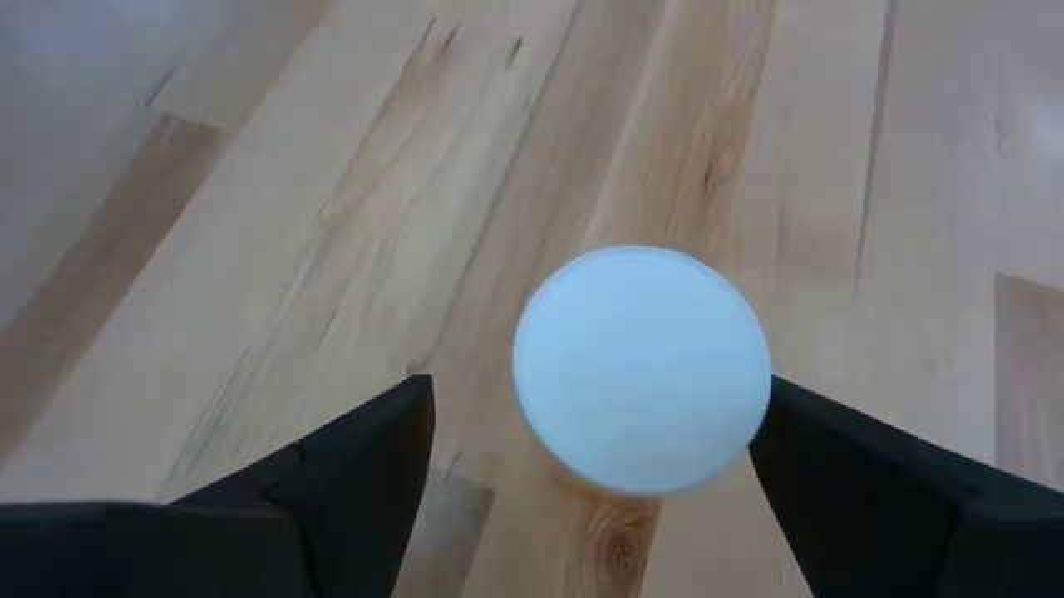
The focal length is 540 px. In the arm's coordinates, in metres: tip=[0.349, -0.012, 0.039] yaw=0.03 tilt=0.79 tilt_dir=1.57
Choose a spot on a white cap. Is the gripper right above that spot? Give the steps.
White cap: pixel (644, 366)
Spot straight below the gripper: (587, 397)
Offset right in the image: about 0.008 m
Offset up in the image: about 0.000 m
Image right, in the arm's axes = (cos(yaw), sin(yaw)) = (cos(0.03), sin(0.03)) = (1.000, 0.030)
Image up, in the arm's axes = (-sin(yaw), cos(yaw)) = (-0.030, 1.000)
Move = offset right * image right + offset up * image up = 0.008 * (1.000, 0.030) + 0.000 * (-0.030, 1.000) = (0.008, 0.000) m
Goal = tip + move = (0.349, -0.012) + (0.008, 0.000) = (0.357, -0.012) m
Distance to move = sqrt(0.008^2 + 0.000^2) = 0.008 m
Lined up (within 0.02 m)? 0.008 < 0.02, so yes
